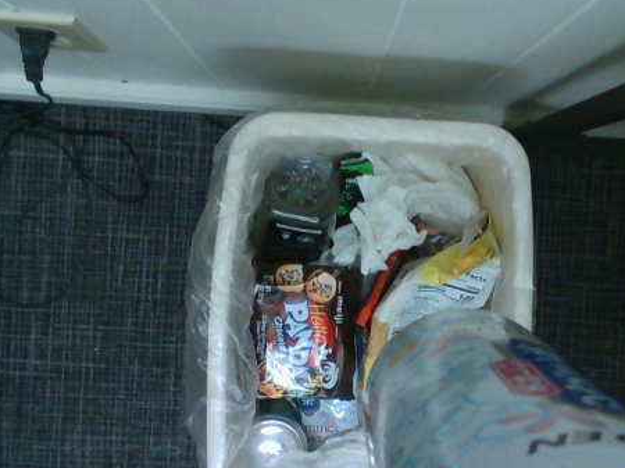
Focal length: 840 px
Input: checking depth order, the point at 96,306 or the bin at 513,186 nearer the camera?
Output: the bin at 513,186
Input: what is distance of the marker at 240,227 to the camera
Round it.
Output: no marker visible
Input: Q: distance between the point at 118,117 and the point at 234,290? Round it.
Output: 27 cm
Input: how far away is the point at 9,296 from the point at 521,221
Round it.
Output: 47 cm
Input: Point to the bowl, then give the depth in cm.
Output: no bowl visible
